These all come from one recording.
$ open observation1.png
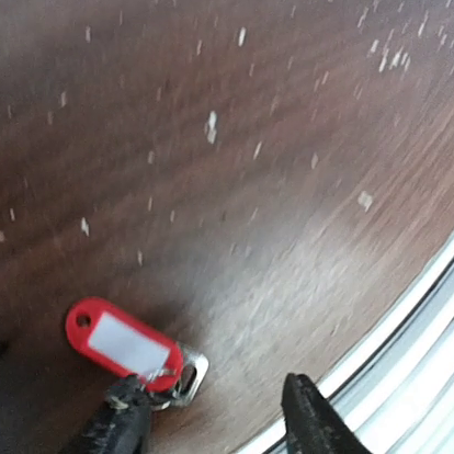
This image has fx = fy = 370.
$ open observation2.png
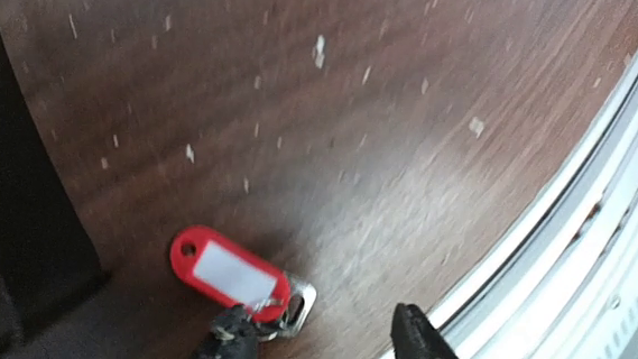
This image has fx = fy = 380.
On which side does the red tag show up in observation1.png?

Left

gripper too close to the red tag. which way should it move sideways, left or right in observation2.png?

Right

